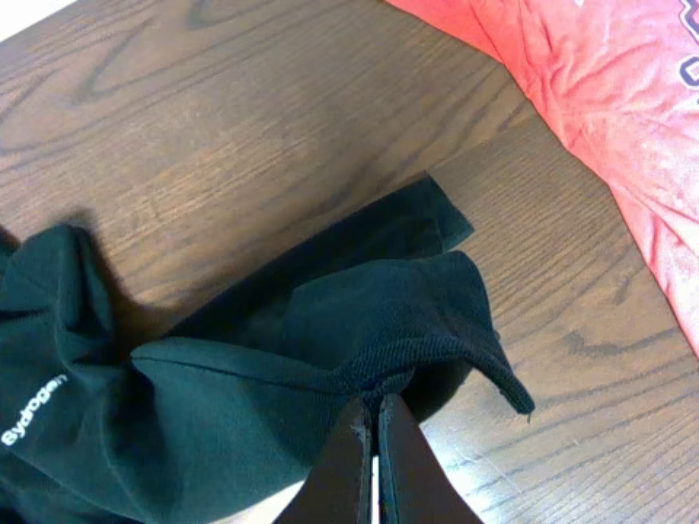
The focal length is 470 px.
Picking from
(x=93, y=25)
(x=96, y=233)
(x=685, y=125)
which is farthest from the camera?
(x=93, y=25)

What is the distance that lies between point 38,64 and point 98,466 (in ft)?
1.324

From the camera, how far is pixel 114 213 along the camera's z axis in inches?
17.98

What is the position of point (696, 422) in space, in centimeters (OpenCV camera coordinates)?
(27.7, 12.8, 36.0)

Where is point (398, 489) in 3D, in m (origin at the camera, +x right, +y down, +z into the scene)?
(0.007, 0.030, 0.062)

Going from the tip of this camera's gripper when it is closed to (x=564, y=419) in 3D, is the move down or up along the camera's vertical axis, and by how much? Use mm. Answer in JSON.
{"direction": "down", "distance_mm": 94}

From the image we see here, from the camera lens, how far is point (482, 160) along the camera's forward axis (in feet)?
1.371

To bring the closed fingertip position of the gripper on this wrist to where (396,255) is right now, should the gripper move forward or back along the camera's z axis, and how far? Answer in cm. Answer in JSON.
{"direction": "forward", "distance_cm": 30.6}

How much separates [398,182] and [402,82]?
99 mm

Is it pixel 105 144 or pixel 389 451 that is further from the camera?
pixel 105 144

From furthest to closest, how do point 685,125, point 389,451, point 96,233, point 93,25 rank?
1. point 93,25
2. point 96,233
3. point 685,125
4. point 389,451

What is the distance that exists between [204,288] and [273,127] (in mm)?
164

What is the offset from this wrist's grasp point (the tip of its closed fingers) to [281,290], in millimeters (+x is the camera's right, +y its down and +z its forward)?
(-62, -10, 320)

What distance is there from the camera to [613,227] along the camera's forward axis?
1.290ft

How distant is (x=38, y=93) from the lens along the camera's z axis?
489mm

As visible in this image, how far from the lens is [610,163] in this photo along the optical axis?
0.398 m

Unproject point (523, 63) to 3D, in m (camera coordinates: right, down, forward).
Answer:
(0.160, -0.183, 0.424)

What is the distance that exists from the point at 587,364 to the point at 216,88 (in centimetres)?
42.2

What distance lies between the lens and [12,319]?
0.425 meters

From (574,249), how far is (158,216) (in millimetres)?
377

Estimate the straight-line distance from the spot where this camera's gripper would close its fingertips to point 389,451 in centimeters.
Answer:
2.4

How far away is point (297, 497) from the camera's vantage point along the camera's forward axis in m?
0.061

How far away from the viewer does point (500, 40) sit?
1.411 ft

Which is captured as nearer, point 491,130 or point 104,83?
point 491,130

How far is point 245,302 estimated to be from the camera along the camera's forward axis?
0.415m

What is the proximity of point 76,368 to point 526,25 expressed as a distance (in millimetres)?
489

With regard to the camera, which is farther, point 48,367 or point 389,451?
point 48,367
